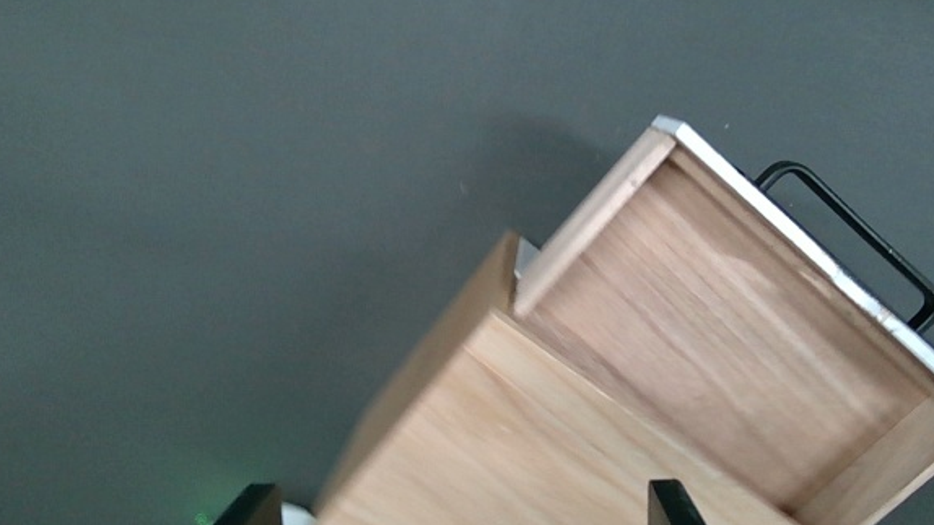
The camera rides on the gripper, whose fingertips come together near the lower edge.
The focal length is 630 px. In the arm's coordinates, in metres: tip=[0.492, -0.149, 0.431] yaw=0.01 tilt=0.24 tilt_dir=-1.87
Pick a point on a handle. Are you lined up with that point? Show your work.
Handle: at (920, 322)
Spot straight below the gripper: (530, 204)
Offset right in the picture ≈ 0.282 m
Offset up in the picture ≈ -0.060 m
Picture right, in the arm's axes = (cos(yaw), sin(yaw)) = (cos(0.01), sin(0.01)) = (1.000, 0.010)
Picture up, in the arm's axes = (-sin(yaw), cos(yaw)) = (-0.010, 1.000)
Move = offset right × picture right + offset up × picture up = 0.282 × (1.000, 0.010) + (-0.060) × (-0.010, 1.000) = (0.283, -0.057) m
New position = tip + move = (0.492, -0.149) + (0.283, -0.057) = (0.775, -0.206) m
Length of the move = √(0.283² + (-0.057)²) = 0.289 m
Lined up (within 0.02 m)? 0.289 ≥ 0.02, so no
